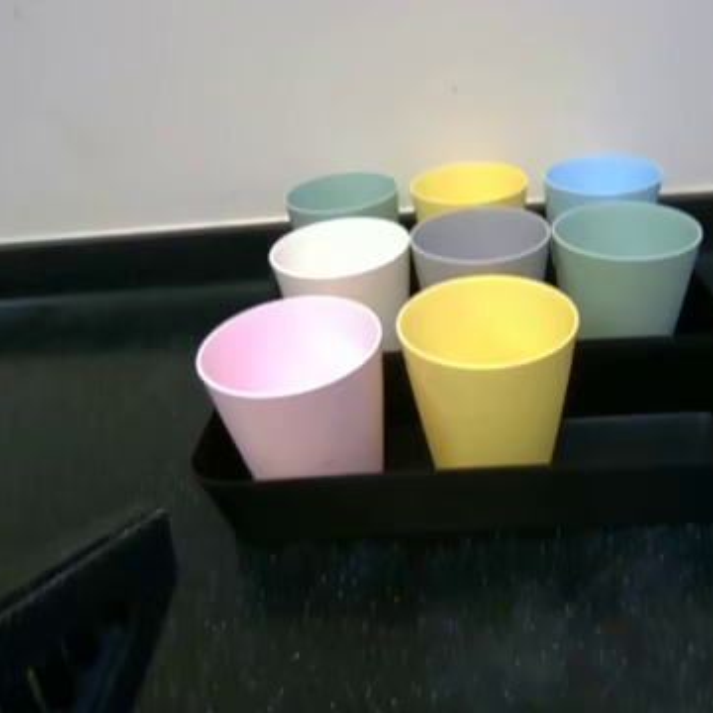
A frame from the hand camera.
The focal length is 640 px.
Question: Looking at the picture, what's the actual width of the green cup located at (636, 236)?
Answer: 65 millimetres.

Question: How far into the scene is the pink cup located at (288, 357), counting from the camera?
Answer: 286 millimetres.

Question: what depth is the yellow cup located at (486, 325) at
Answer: 298 millimetres.

